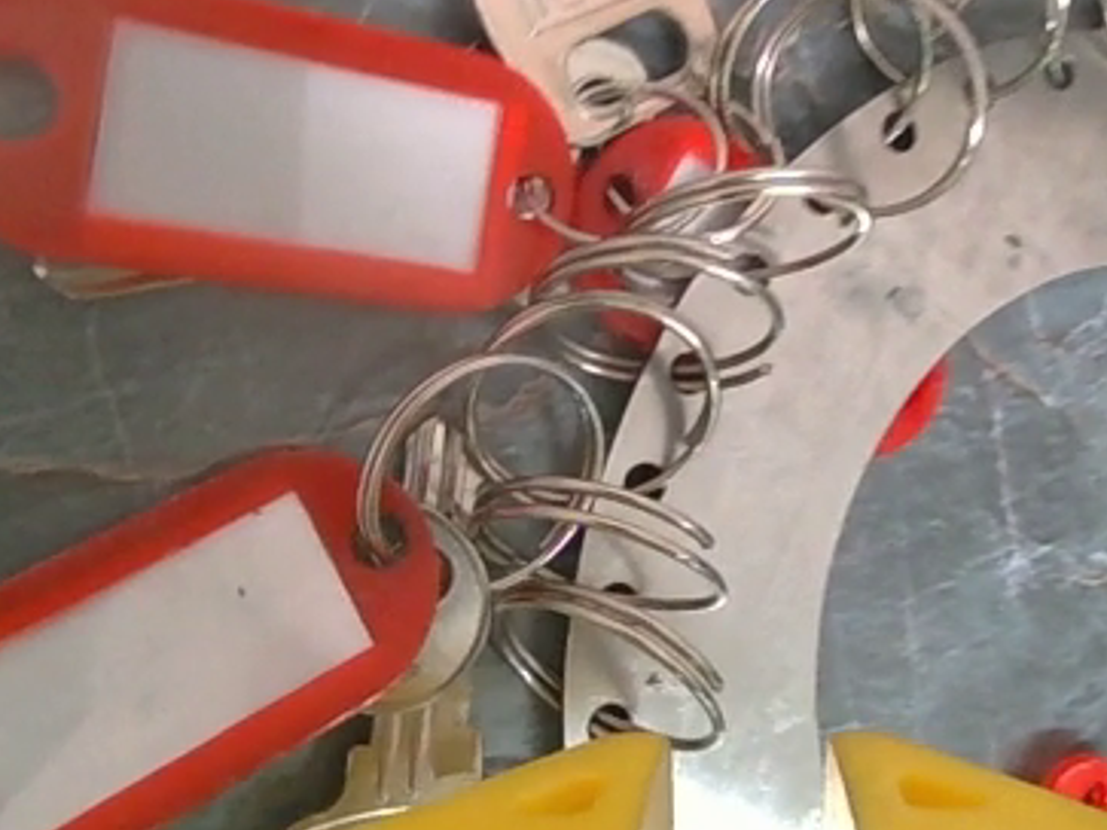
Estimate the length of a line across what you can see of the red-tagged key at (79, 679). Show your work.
Physical size ≈ 2.0 cm
Edge pixels: (23, 575), (158, 825)
Apparent size = √((158 - 23)² + (825 - 575)²) = 284 px
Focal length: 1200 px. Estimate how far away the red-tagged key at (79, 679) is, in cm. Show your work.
Distance from the camera = focal length × physical size / apparent size = 1200 × 2.0 / 284 = 8.5 cm
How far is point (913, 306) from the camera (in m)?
0.126
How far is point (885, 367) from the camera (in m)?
0.125
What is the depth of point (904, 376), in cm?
12.6
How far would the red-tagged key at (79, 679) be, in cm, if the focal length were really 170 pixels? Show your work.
Distance from the camera = focal length × physical size / apparent size = 170 × 2.0 / 284 = 1.2 cm
